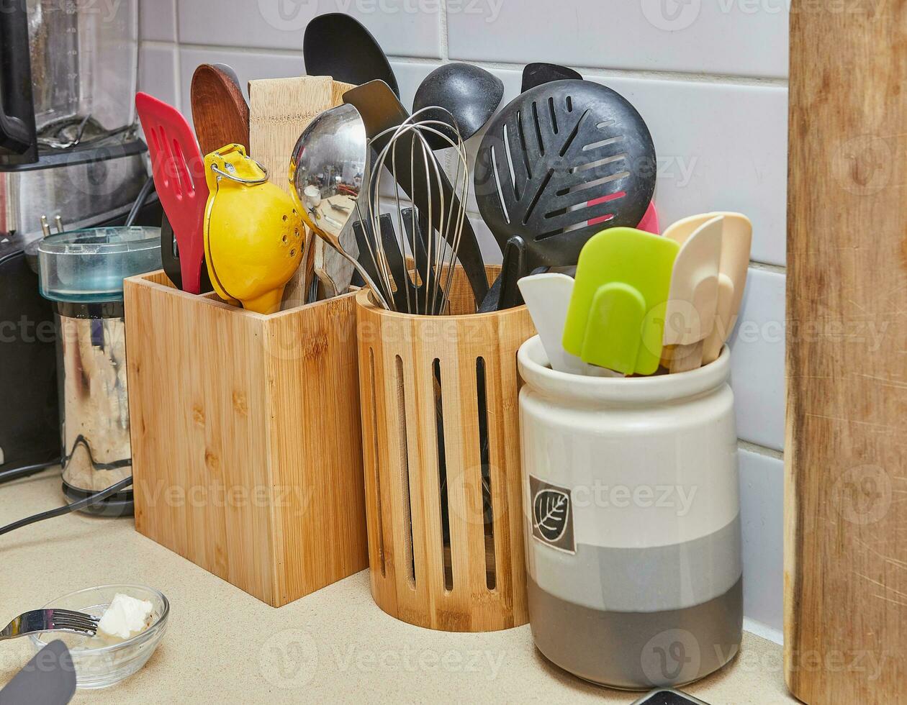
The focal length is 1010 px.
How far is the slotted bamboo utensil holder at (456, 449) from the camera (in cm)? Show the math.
Opposite edges: (456, 267), (456, 631)
Actual span ≈ 21.6 cm
Apparent span = 631 - 267 = 364 px
Depth = focal length * actual span / apparent span = 1010 * 21.6 / 364 = 59.9 cm
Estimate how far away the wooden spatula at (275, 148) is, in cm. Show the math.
Opposite edges: (301, 77), (301, 306)
Actual span ≈ 15.8 cm
Apparent span = 306 - 77 = 229 px
Depth = focal length * actual span / apparent span = 1010 * 15.8 / 229 = 69.7 cm
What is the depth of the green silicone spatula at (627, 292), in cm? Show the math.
Opposite edges: (636, 228), (611, 371)
Actual span ≈ 7.0 cm
Apparent span = sqrt((636 - 611)^2 + (371 - 228)^2) = 145 px
Depth = focal length * actual span / apparent span = 1010 * 7.0 / 145 = 48.8 cm
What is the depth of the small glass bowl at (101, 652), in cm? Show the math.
Opposite edges: (28, 637), (163, 636)
Actual span ≈ 7.8 cm
Apparent span = sqrt((163 - 28)^2 + (637 - 636)^2) = 135 px
Depth = focal length * actual span / apparent span = 1010 * 7.8 / 135 = 58.4 cm
